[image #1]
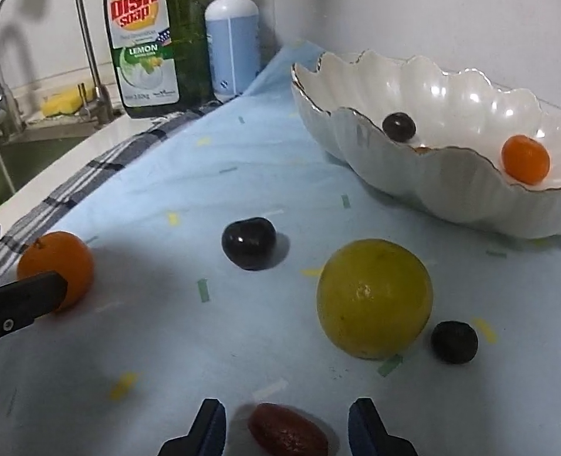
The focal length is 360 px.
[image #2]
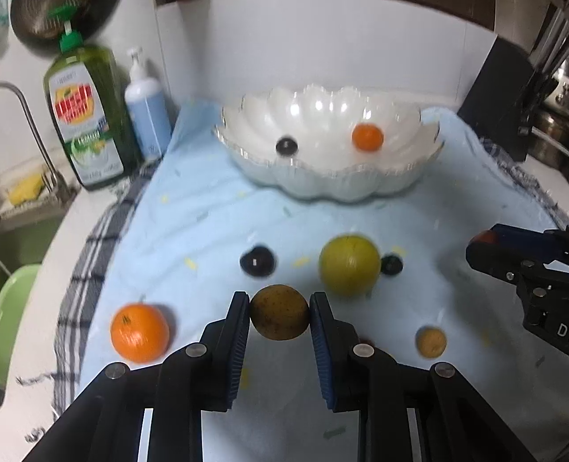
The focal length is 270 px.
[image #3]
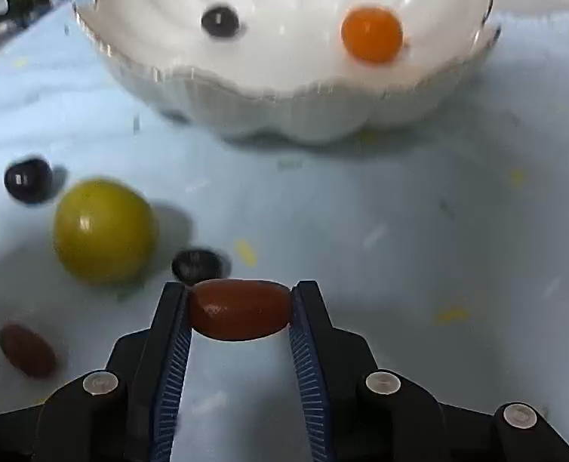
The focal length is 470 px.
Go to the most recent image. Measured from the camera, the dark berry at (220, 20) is 0.319 m away.
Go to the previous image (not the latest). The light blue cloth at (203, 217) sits 0.277 m from the camera.
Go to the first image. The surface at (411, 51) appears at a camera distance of 0.371 m.
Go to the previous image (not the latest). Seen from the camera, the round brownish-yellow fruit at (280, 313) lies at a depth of 0.108 m.
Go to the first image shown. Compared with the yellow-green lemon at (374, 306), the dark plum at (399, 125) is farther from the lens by 0.168 m.
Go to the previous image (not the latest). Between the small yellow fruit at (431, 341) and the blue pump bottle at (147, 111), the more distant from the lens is the blue pump bottle.
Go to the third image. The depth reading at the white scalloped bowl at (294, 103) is 0.199 m.
